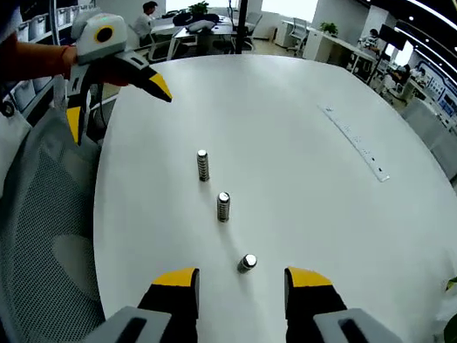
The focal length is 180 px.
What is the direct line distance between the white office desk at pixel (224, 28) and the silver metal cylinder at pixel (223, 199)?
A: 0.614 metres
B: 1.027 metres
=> B
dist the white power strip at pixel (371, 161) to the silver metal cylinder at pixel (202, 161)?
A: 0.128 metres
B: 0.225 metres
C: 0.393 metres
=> C
